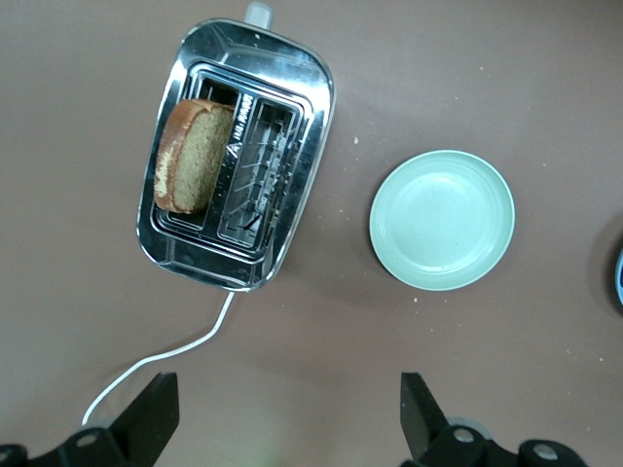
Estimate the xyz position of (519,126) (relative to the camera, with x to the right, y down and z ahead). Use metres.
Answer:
(0.278, -0.150, 0.508)

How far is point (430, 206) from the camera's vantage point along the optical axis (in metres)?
0.531

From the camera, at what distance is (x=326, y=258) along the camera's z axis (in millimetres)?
562

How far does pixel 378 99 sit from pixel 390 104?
0.72 inches

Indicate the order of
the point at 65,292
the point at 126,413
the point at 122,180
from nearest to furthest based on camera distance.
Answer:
1. the point at 126,413
2. the point at 122,180
3. the point at 65,292

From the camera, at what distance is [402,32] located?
0.485m

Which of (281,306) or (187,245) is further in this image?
(281,306)

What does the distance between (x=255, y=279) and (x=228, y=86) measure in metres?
0.185

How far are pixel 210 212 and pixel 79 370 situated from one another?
462 mm

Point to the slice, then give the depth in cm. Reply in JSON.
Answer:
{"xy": [192, 157], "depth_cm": 33.2}

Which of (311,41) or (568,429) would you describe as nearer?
(311,41)

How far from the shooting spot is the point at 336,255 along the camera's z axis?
560 millimetres

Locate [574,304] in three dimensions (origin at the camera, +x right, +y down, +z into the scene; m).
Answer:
(0.395, 0.101, 0.567)

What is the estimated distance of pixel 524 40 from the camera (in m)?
0.483

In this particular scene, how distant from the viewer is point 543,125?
50.7 cm

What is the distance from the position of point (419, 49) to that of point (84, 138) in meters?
0.476

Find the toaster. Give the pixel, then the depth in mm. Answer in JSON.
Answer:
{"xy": [292, 146], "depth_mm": 347}

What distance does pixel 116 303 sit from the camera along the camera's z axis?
1.939 ft

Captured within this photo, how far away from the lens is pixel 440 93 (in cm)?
50.1
